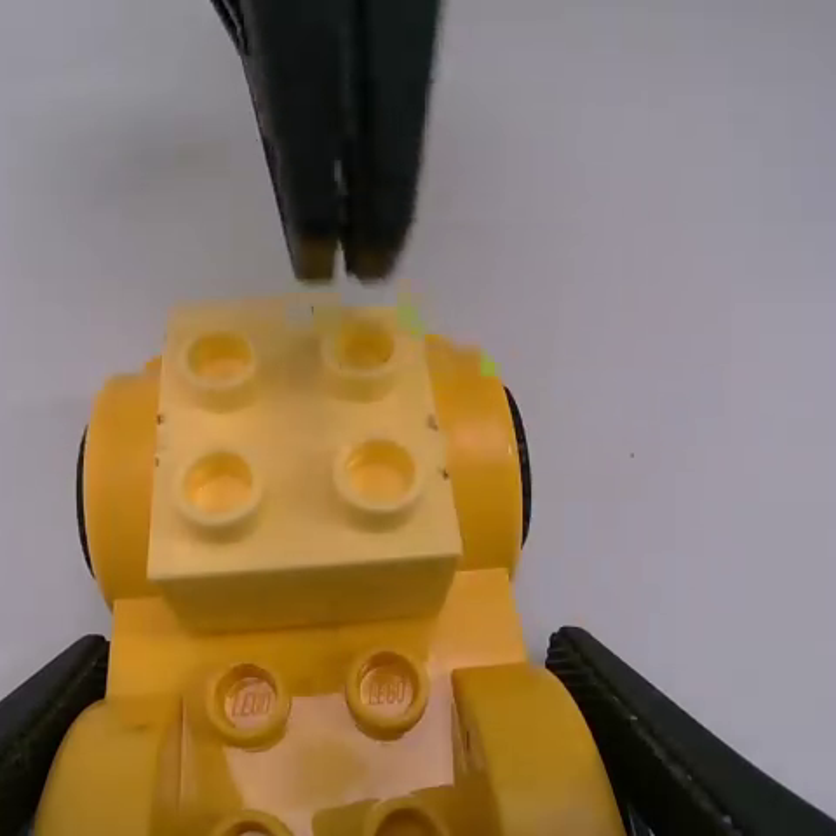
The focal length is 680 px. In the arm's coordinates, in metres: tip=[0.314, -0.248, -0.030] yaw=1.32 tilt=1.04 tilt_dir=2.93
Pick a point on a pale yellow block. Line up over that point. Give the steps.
Pale yellow block: at (298, 525)
Spot straight below the gripper: (332, 671)
Gap right in the picture ≈ -0.001 m
Gap up in the picture ≈ 0.007 m
Picture right, in the arm's axes = (cos(yaw), sin(yaw)) = (cos(1.32), sin(1.32)) = (0.248, 0.969)
Picture up, in the arm's axes = (-sin(yaw), cos(yaw)) = (-0.969, 0.248)
Move = gap right × picture right + gap up × picture up = -0.001 × (0.248, 0.969) + 0.007 × (-0.969, 0.248) = (-0.007, 0.001) m
New position = tip + move = (0.314, -0.248) + (-0.007, 0.001) = (0.307, -0.247) m
Distance to move = √((-0.007)² + 0.001²) = 0.007 m
Lined up already (within 0.02 m)? 0.007 < 0.02, so yes
